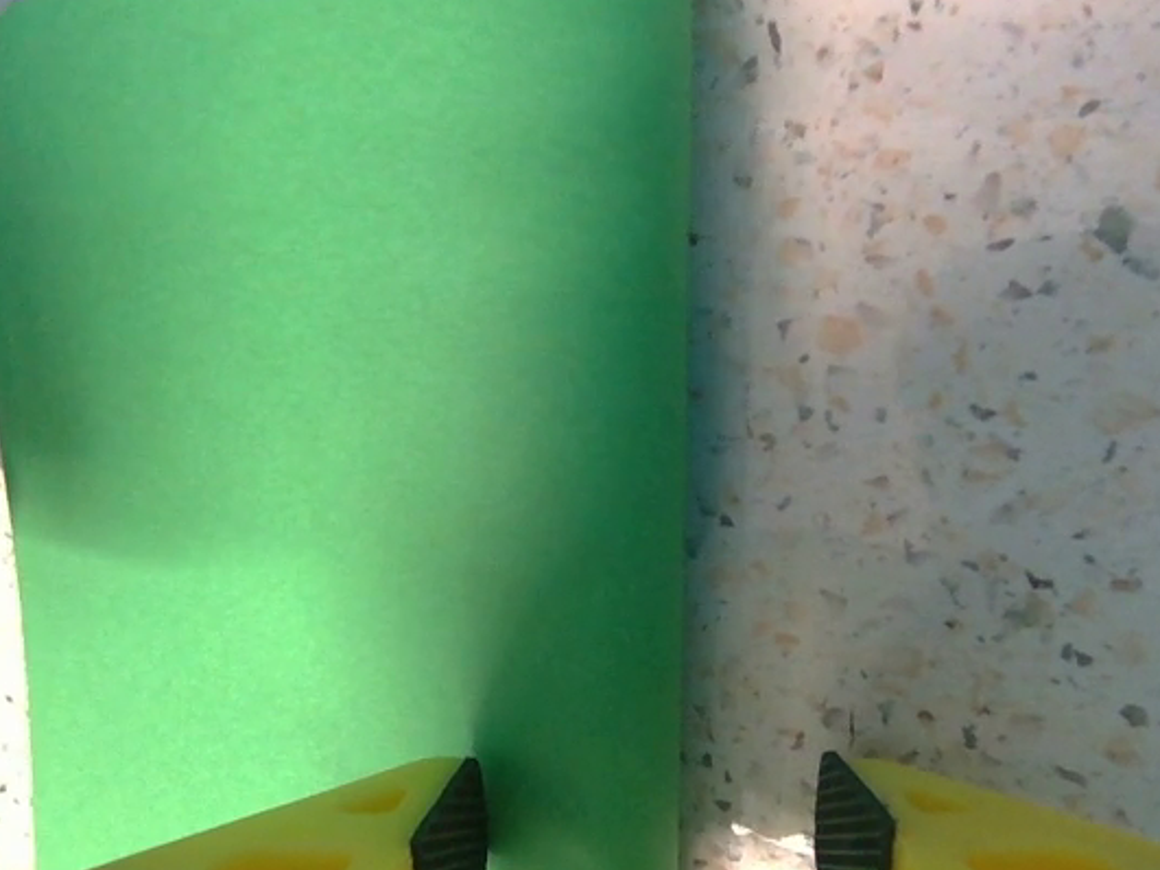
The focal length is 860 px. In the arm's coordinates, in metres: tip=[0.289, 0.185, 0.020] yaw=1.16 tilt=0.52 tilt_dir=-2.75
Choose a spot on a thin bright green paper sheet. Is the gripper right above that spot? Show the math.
Thin bright green paper sheet: at (322, 224)
Spot straight below the gripper: (664, 786)
Offset right in the picture ≈ -0.041 m
Offset up in the picture ≈ 0.064 m
Picture right, in the arm's axes = (cos(yaw), sin(yaw)) = (cos(1.16), sin(1.16)) = (0.399, 0.917)
Picture up, in the arm's axes = (-sin(yaw), cos(yaw)) = (-0.917, 0.399)
Move = offset right × picture right + offset up × picture up = -0.041 × (0.399, 0.917) + 0.064 × (-0.917, 0.399) = (-0.075, -0.012) m
Target = tip + move = (0.289, 0.185) + (-0.075, -0.012) = (0.214, 0.173) m
Distance to move = √((-0.075)² + (-0.012)²) = 0.076 m
Lined up (within 0.02 m)? 0.076 ≥ 0.02, so no
